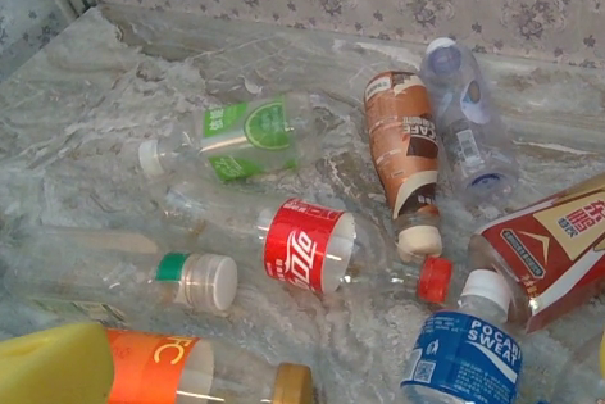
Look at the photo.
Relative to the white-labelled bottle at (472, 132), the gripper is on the left.
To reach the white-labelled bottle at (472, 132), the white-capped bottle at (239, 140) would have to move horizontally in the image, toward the right.
